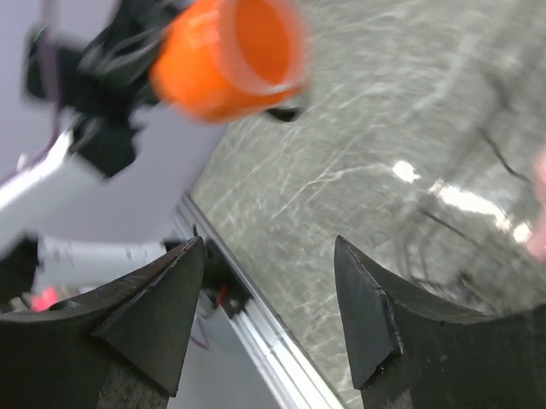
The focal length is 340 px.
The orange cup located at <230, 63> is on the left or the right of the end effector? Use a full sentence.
The lateral correction needed for the orange cup located at <230, 63> is to the left.
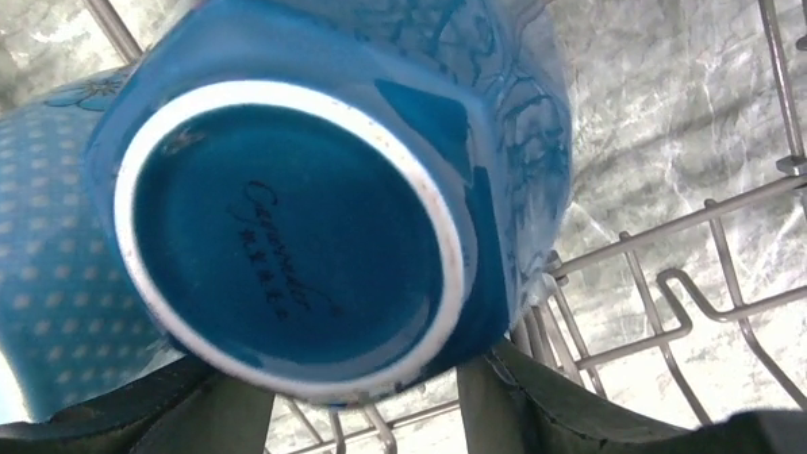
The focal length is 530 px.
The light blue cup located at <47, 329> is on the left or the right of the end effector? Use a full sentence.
The lateral correction needed for the light blue cup located at <47, 329> is to the left.
